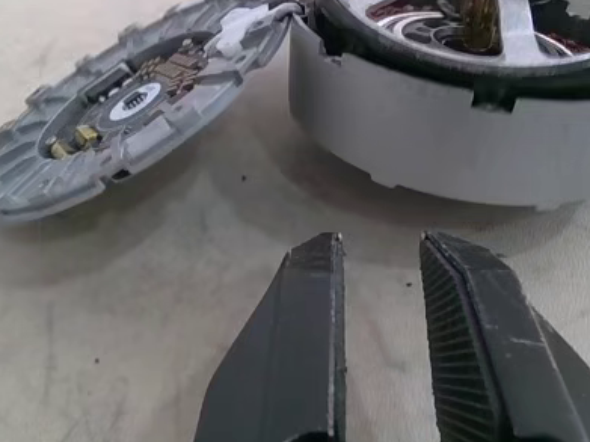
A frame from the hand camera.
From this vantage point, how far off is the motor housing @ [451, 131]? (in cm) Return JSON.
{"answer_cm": 11.3}
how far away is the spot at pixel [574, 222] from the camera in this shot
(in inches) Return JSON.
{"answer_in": 5.3}
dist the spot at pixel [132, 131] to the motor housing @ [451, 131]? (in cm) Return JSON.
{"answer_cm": 6.6}
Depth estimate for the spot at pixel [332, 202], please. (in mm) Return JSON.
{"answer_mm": 144}
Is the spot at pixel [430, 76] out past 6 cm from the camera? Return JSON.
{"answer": true}
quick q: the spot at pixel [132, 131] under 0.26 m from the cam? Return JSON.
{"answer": true}
